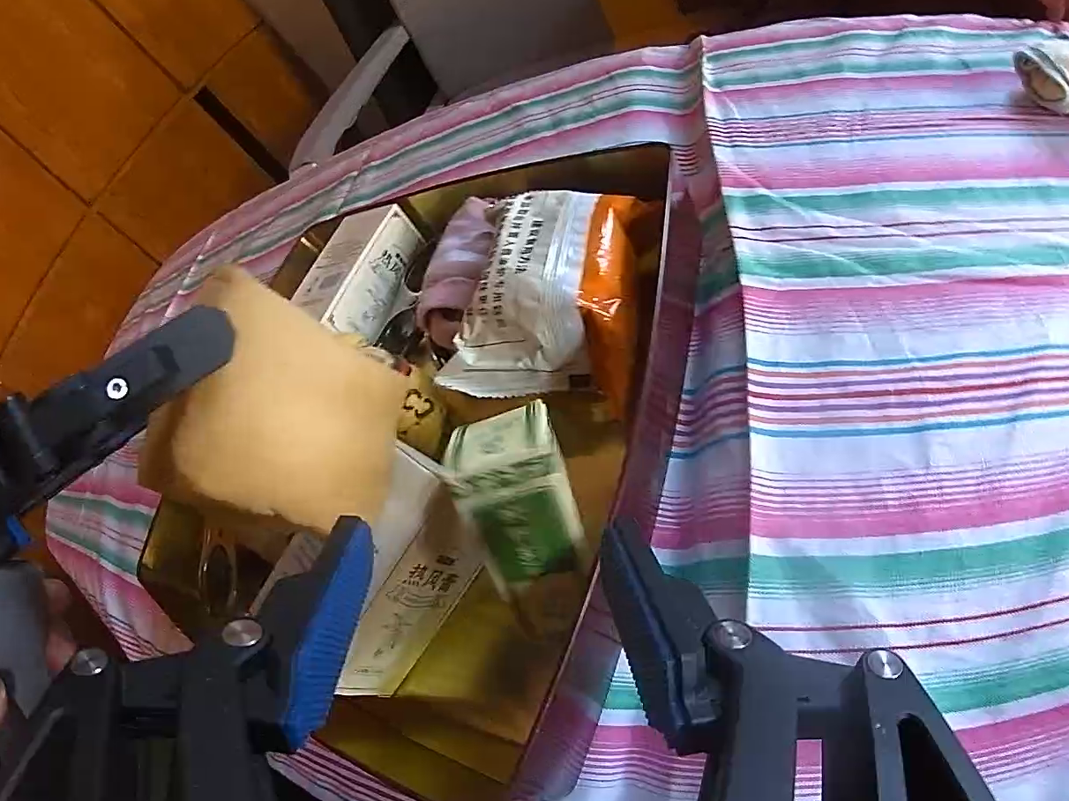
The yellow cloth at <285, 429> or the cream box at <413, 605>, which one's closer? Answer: the yellow cloth
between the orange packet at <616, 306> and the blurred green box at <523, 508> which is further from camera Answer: the orange packet
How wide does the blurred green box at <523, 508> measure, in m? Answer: about 0.036 meters
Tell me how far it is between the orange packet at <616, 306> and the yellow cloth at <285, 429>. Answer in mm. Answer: about 123 millimeters
